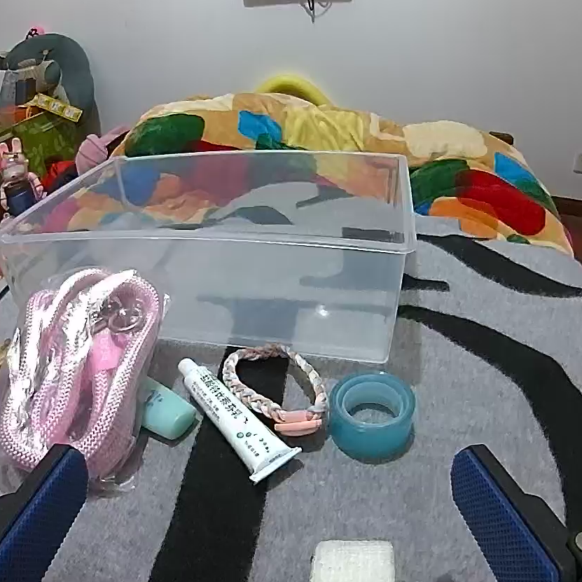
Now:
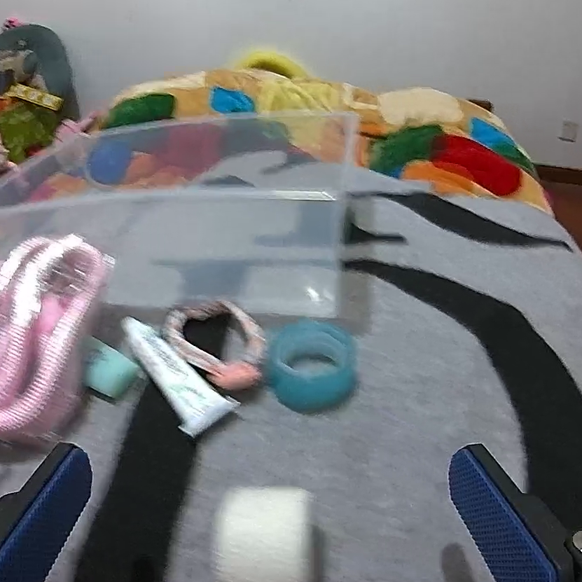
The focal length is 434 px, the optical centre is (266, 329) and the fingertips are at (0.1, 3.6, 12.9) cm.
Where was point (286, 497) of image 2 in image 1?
[371, 549]
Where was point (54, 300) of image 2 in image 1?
[108, 336]
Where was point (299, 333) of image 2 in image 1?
[358, 383]
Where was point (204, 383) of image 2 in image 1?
[265, 429]
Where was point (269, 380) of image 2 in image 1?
[329, 428]
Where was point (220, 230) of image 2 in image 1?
[268, 269]
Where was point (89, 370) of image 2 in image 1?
[145, 411]
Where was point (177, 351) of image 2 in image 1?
[236, 395]
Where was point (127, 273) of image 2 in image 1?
[175, 309]
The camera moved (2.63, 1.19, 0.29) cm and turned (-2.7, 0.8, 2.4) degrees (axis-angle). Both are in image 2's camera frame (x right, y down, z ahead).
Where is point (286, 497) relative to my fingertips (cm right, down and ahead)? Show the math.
In image 1: (371, 549)
Lens distortion: too large to triangulate
Depth by eye ≈ 11.3 cm
Right of the camera ≈ 0.6 cm
Down from the camera ≈ 4.6 cm
From the fingertips = (right, down, depth) − fingertips = (0.6, 4.6, 11.3) − (0.1, 3.6, 12.9) = (0.5, 1.0, -1.6) cm
Would the fingertips close on that exact spot? yes
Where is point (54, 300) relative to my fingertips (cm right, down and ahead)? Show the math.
In image 1: (108, 336)
Lens distortion: too large to triangulate
Depth by eye ≈ 20.8 cm
Right of the camera ≈ -11.1 cm
Down from the camera ≈ -1.5 cm
From the fingertips = (right, down, depth) − fingertips = (-11.1, -1.5, 20.8) − (0.1, 3.6, 12.9) = (-11.2, -5.1, 7.9) cm
Would the fingertips close on that exact spot? no
